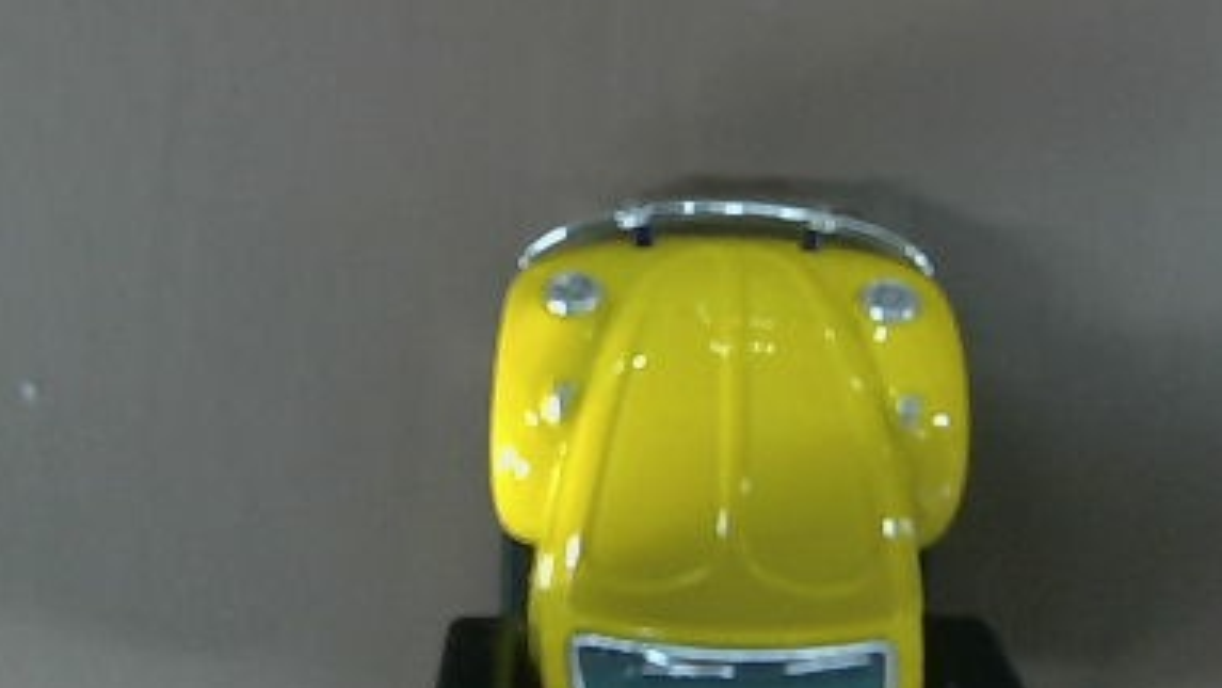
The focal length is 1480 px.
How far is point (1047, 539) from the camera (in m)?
0.170
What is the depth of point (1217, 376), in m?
0.167
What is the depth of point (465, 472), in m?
0.169
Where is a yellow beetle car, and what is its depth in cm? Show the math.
Position in the image: (730, 385)
Opposite edges: (529, 568), (919, 568)
Apparent span = 919 - 529 = 390 px
Real span ≈ 3.7 cm
Distance = focal length · real span / apparent span = 1480 · 3.7 / 390 = 14.0 cm
